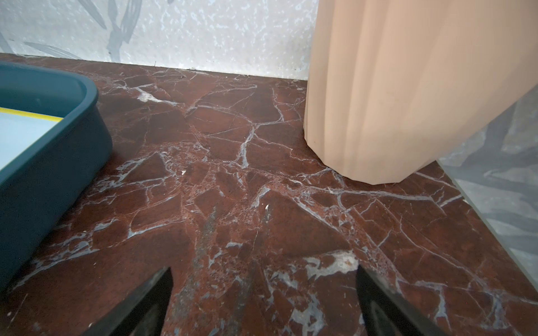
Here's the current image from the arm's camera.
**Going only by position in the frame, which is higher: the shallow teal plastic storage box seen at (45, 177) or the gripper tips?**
The shallow teal plastic storage box seen at (45, 177).

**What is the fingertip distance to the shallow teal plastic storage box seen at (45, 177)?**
6.9 inches.

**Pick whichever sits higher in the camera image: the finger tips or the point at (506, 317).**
The finger tips.

